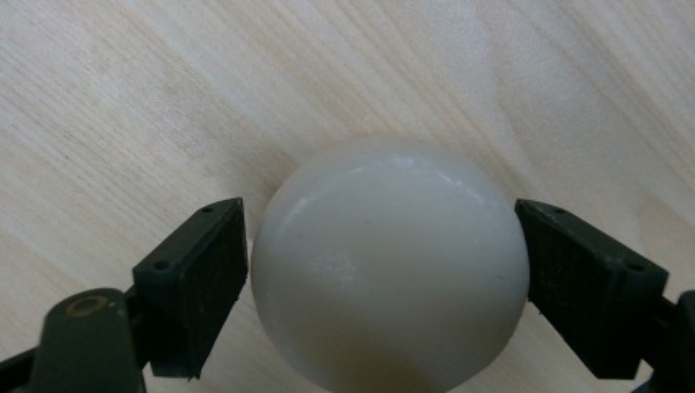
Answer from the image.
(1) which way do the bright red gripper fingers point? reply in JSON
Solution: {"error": "the gripper fingers are black, not bright red", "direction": "inward, toward the centre of the frame"}
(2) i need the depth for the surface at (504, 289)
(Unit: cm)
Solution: Estimated at 7.8 centimeters.
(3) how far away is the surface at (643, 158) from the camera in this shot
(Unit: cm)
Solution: About 10.8 centimeters.
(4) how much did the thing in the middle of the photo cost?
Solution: Can't tell its price from a photo.
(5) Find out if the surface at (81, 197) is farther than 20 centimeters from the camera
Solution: No
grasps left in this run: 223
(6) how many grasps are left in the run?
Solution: 223 grasps
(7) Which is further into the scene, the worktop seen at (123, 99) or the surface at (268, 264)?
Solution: The worktop seen at (123, 99) is more distant.
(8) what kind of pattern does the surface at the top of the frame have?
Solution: pale wood grain
